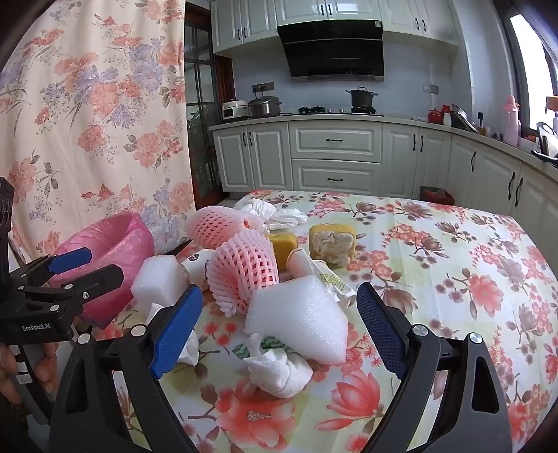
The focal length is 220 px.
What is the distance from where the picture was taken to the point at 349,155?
5.016 feet

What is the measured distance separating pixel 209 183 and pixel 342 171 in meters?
1.372

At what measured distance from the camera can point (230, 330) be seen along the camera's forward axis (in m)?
0.225

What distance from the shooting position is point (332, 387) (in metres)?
0.155

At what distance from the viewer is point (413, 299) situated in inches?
8.85

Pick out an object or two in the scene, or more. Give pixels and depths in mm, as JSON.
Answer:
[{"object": "tissue wad", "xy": [279, 373], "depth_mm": 136}]

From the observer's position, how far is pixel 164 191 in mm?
638

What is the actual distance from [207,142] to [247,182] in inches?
26.89

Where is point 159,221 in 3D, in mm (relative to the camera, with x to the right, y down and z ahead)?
(-397, -29, 628)

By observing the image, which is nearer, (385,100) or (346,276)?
(346,276)

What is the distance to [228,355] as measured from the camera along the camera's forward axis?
197mm

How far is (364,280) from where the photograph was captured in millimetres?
268

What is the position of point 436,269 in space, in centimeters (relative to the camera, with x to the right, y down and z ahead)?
(23.5, 5.9, 25.9)

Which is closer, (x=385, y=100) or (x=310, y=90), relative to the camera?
(x=385, y=100)

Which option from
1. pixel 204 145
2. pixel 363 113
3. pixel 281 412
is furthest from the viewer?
pixel 204 145

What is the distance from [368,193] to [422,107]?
3.561 feet

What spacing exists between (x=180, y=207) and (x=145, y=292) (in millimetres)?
560

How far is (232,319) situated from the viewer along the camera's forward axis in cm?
24.0
